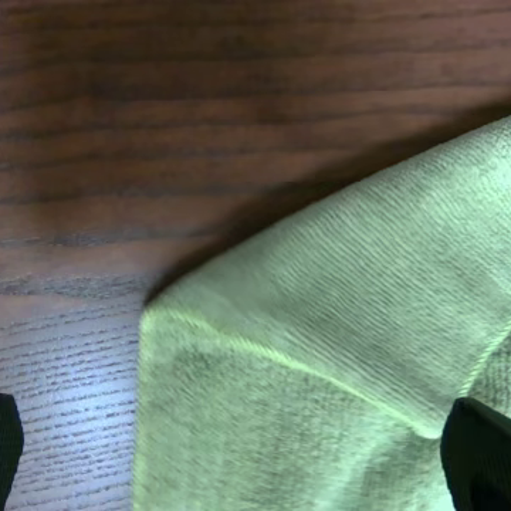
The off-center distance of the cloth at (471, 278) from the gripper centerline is 3.9 inches right.
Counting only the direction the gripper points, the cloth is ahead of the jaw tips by 3.7 inches.
